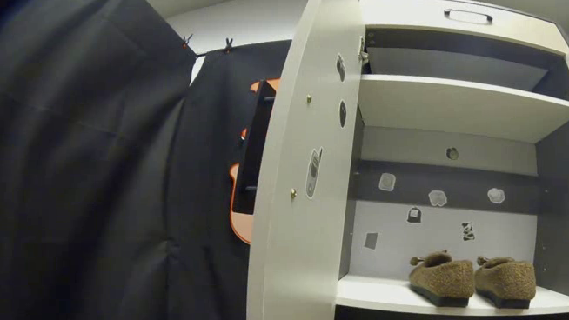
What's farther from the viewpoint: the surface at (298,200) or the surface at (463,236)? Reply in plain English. My answer is the surface at (463,236).
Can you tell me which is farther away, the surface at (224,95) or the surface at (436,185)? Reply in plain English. The more distant is the surface at (224,95).
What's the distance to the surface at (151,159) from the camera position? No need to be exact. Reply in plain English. That's 39 in.
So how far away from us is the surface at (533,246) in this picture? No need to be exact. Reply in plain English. Approximately 19 in.
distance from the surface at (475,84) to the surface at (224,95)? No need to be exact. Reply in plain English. Best guess: 38 in.
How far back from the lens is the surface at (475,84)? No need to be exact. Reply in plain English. Its depth is about 18 in.
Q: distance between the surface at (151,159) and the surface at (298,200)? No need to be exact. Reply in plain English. Estimated: 36 in.
